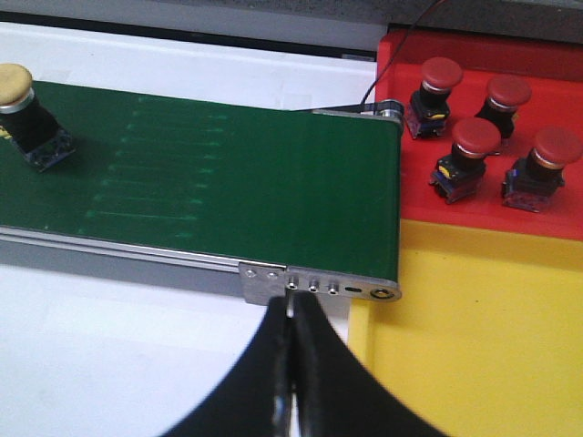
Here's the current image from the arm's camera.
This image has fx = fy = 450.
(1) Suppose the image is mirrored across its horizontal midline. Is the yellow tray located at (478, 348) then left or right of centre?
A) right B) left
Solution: A
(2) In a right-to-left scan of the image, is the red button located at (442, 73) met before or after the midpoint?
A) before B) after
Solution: A
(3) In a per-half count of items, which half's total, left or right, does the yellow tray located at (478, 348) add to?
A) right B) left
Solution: A
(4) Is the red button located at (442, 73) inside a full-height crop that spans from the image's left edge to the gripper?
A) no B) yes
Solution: A
